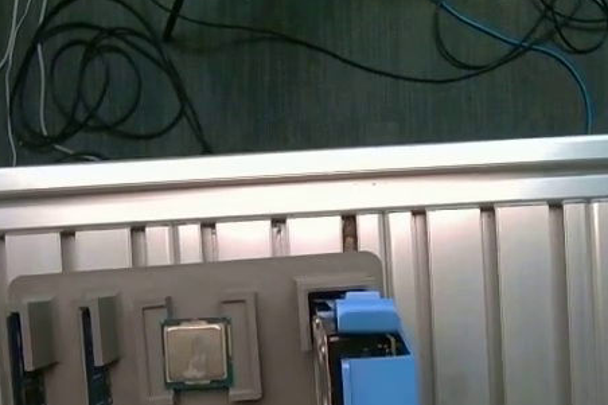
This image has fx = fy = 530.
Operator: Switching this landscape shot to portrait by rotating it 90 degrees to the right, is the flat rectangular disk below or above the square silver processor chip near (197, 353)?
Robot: Below.
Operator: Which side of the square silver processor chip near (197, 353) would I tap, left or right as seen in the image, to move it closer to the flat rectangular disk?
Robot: Left.
